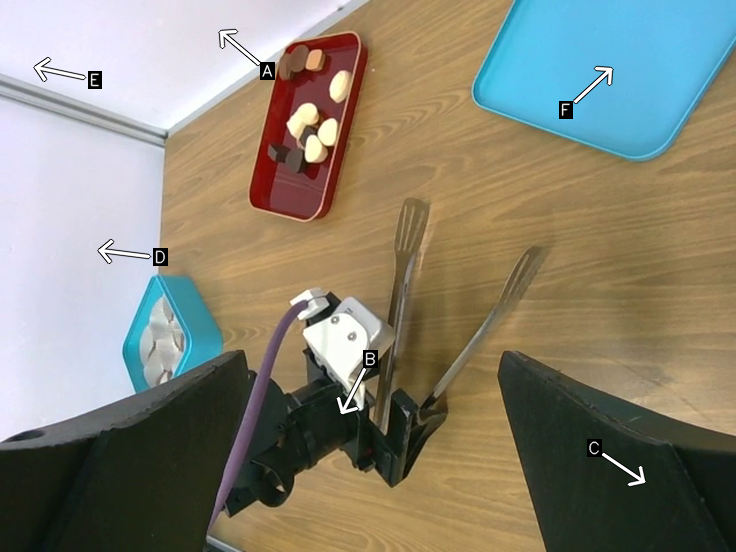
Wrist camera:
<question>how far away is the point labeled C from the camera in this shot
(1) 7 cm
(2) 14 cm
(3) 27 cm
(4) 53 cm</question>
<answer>(1) 7 cm</answer>
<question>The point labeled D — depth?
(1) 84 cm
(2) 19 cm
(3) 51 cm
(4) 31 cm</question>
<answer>(1) 84 cm</answer>
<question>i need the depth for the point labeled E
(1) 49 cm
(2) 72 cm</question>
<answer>(2) 72 cm</answer>
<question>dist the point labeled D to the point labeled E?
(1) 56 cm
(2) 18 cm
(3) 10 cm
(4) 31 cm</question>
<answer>(4) 31 cm</answer>
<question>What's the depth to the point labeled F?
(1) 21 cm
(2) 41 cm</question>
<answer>(2) 41 cm</answer>
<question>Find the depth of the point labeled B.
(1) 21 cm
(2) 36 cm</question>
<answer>(2) 36 cm</answer>
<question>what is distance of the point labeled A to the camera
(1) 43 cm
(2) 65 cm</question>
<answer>(2) 65 cm</answer>
